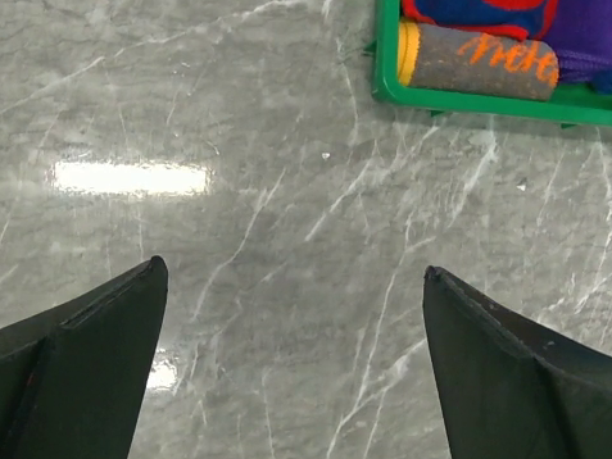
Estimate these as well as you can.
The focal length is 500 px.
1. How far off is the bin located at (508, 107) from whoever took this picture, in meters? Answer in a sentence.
The distance from the camera to the bin located at (508, 107) is 0.356 m.
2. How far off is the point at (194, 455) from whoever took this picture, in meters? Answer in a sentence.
The distance from the camera to the point at (194, 455) is 0.378 m.
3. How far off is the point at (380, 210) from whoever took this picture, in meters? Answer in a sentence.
The distance from the camera to the point at (380, 210) is 0.403 m.
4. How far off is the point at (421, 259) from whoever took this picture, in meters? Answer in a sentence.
The distance from the camera to the point at (421, 259) is 0.413 m.
